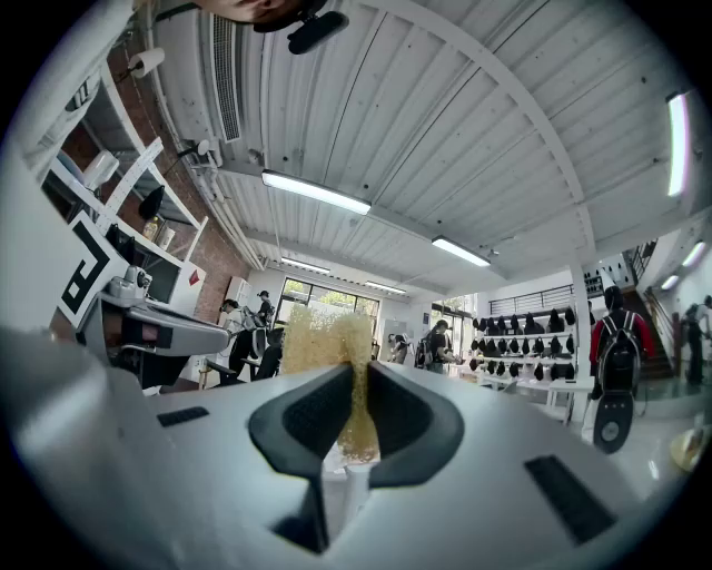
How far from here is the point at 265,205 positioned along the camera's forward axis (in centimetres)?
238.3

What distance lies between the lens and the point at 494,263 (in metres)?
2.801

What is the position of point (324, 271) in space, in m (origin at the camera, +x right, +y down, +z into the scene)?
(-0.915, -0.201, 3.922)

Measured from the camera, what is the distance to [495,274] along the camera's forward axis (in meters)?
2.908

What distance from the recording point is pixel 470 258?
2.261 m

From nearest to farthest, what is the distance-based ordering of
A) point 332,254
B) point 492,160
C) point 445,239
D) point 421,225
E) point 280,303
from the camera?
point 492,160, point 445,239, point 421,225, point 332,254, point 280,303

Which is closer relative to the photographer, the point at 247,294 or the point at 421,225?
the point at 421,225

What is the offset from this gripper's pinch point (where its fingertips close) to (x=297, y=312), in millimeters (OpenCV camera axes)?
(-39, -30, 7)

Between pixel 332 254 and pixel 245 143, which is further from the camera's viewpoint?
pixel 332 254

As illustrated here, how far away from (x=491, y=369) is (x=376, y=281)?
3.288m

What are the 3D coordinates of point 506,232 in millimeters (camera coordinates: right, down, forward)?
(2144, -704, 1971)

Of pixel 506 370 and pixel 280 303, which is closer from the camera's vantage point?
pixel 506 370

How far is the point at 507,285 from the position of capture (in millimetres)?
3086

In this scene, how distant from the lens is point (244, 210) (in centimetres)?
255.6

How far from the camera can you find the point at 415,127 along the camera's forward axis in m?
1.103

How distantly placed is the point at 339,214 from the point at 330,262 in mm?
1434

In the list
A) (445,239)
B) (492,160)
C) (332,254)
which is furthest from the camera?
(332,254)

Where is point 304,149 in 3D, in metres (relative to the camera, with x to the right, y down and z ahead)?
(-0.614, -1.367, 1.442)

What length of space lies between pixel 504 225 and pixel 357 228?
2.247 meters

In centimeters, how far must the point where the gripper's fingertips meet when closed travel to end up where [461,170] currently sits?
200.5

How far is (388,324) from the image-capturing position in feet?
17.331

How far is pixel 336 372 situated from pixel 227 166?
2520mm

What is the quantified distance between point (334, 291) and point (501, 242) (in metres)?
4.126

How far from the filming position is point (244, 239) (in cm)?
278.6

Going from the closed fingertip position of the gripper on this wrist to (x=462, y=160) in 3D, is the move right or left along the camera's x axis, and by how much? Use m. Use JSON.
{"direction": "right", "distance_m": 0.980}

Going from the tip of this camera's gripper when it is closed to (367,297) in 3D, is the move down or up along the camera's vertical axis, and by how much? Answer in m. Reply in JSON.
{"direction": "down", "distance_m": 0.501}

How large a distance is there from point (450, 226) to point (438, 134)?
135.6cm
